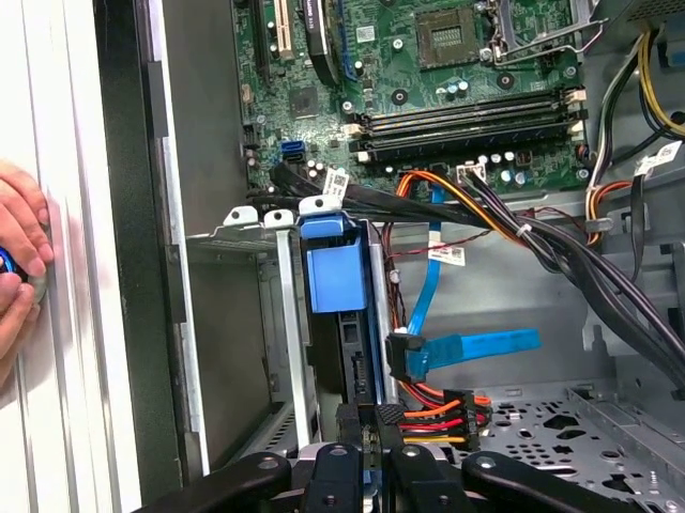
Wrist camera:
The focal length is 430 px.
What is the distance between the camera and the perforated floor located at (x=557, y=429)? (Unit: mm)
253 millimetres

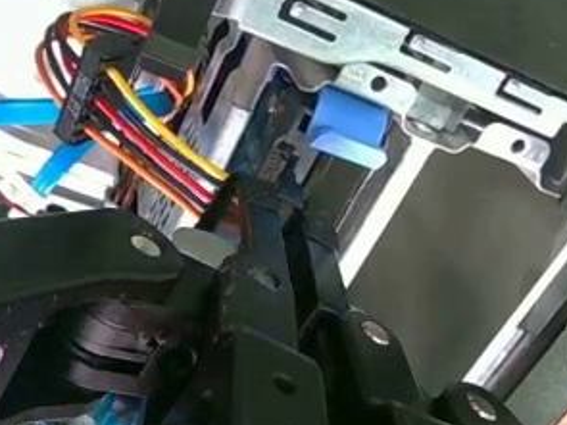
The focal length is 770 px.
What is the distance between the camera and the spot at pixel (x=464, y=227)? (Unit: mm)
247 millimetres

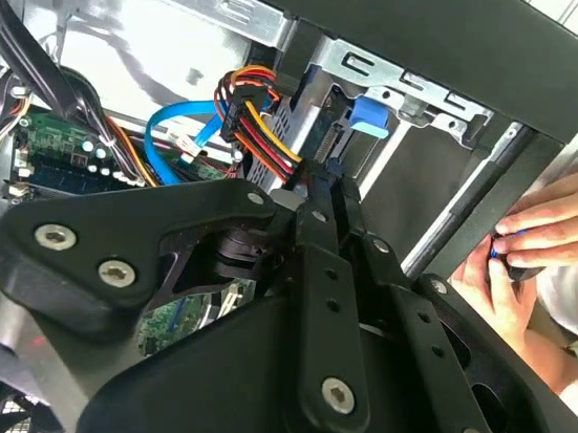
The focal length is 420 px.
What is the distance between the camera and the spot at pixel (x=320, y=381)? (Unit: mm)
64 millimetres

